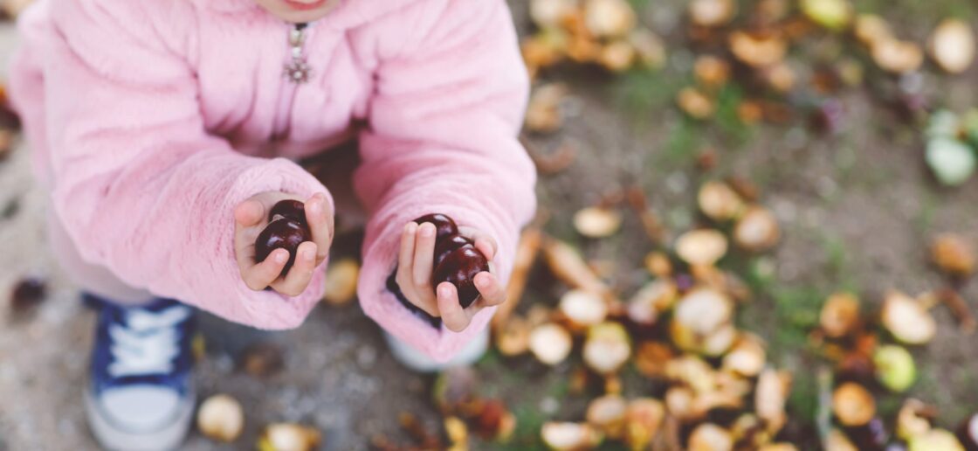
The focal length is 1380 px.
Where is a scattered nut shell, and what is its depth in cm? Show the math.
Position in the image: (773, 398)
Edges: (772, 433), (774, 370)
Apparent size = √((774 - 772)² + (433 - 370)²) = 63 px
Actual size ≈ 4.2 cm
Distance from the camera = focal length · actual size / apparent size = 1380 · 4.2 / 63 = 92.0 cm
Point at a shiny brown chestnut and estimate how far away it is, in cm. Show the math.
Position in the image: (462, 273)
Edges: (458, 302), (465, 246)
Apparent size = √((465 - 458)² + (302 - 246)²) = 56 px
Actual size ≈ 2.8 cm
Distance from the camera = focal length · actual size / apparent size = 1380 · 2.8 / 56 = 69.0 cm
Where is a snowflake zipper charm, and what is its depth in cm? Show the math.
Position in the image: (298, 58)
Edges: (298, 24), (298, 83)
Apparent size = 83 - 24 = 59 px
Actual size ≈ 3.1 cm
Distance from the camera = focal length · actual size / apparent size = 1380 · 3.1 / 59 = 72.5 cm
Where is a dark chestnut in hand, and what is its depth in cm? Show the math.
Position in the image: (284, 232)
Edges: (259, 262), (299, 202)
Apparent size = √((299 - 259)² + (262 - 202)²) = 72 px
Actual size ≈ 3.5 cm
Distance from the camera = focal length · actual size / apparent size = 1380 · 3.5 / 72 = 67.1 cm
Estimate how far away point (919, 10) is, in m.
1.135
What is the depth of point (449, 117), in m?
0.769
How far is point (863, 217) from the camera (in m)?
1.016
